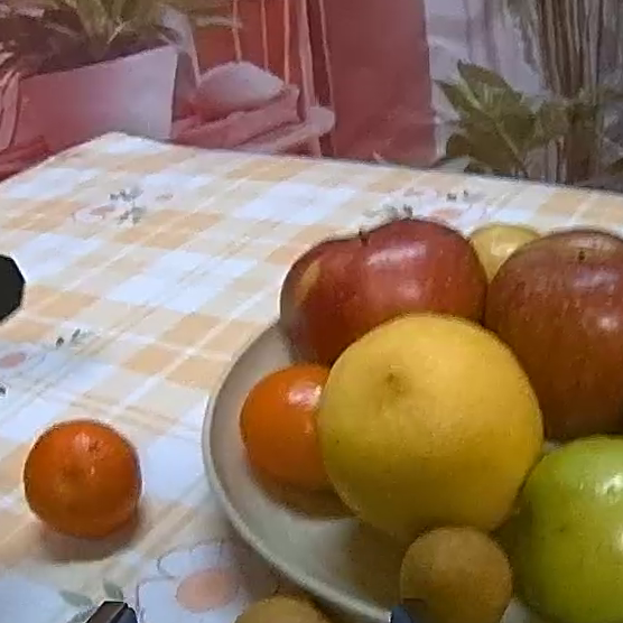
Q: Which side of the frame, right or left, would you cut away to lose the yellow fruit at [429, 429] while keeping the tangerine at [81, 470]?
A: right
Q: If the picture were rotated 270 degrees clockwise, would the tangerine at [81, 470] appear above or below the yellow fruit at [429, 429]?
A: below
